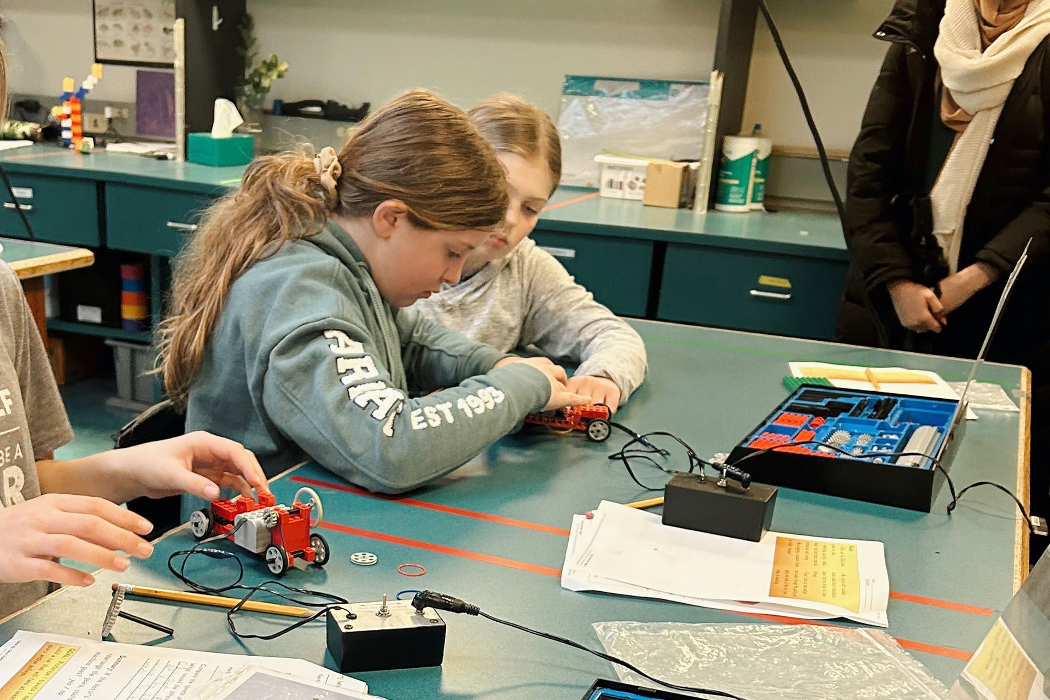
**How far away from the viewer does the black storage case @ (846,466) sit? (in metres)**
1.584 m

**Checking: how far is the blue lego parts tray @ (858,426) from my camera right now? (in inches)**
68.6 in

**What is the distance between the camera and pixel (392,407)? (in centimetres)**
149.3 cm

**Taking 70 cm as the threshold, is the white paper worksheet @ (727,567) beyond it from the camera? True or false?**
true

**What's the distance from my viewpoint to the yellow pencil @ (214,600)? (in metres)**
1.267 m

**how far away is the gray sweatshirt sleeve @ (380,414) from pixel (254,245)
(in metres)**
0.248 m

